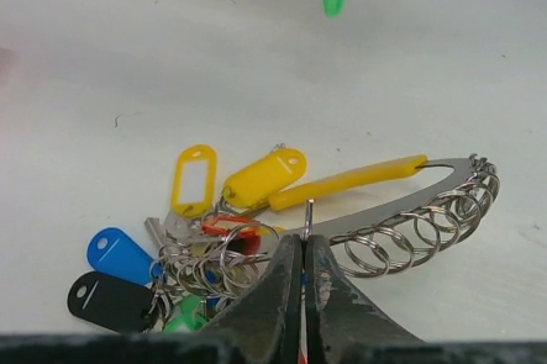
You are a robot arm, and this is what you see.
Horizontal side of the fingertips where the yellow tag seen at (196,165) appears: left
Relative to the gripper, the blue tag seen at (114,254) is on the left.
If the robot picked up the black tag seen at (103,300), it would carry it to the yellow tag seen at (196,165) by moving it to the right in the frame.
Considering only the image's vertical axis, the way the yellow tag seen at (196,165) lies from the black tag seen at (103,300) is up.
